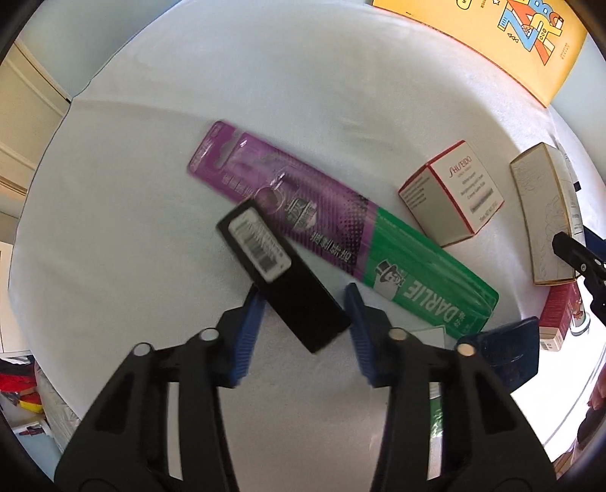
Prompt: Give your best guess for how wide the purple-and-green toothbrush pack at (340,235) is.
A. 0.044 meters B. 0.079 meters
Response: A.

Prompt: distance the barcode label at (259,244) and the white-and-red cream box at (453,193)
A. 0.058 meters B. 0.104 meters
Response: B.

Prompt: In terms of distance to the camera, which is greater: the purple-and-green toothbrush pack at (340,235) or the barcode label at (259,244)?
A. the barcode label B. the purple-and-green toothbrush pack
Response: B.

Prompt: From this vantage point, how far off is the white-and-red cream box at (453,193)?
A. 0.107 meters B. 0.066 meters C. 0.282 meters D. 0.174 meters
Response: A.

